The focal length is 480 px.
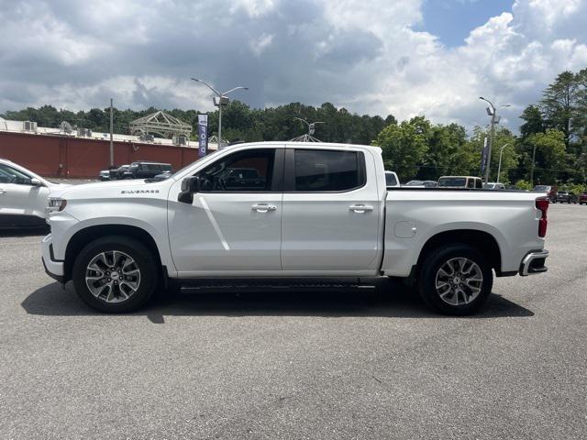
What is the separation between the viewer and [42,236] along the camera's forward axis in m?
10.8

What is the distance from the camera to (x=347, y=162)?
18.3 ft

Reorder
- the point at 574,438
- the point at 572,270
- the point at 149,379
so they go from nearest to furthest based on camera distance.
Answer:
the point at 574,438 → the point at 149,379 → the point at 572,270

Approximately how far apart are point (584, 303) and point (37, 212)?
33.4 feet

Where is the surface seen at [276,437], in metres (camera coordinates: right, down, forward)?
(-0.11, 1.38, 3.03)

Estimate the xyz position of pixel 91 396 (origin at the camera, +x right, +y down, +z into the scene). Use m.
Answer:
(-1.46, 1.28, 3.47)

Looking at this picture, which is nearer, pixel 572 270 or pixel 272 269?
pixel 272 269

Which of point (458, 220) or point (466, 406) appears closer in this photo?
point (466, 406)

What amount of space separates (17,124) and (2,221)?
206 feet

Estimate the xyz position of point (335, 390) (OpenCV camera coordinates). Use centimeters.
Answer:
(32, 131, 368)

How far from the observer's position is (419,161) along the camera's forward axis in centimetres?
7044

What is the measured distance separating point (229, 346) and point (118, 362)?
0.98m

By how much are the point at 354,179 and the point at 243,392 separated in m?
2.83

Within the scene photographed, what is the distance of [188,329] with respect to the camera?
16.2 ft

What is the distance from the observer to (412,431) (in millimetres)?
3158

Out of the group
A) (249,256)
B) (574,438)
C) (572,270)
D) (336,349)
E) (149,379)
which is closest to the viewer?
(574,438)

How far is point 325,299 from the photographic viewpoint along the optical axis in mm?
6277

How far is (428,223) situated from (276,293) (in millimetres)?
2232

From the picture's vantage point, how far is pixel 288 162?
5469mm

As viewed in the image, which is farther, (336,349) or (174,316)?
(174,316)

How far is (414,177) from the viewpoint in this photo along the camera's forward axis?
70.9 m

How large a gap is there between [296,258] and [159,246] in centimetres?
152

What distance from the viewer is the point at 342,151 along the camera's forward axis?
5.62 metres
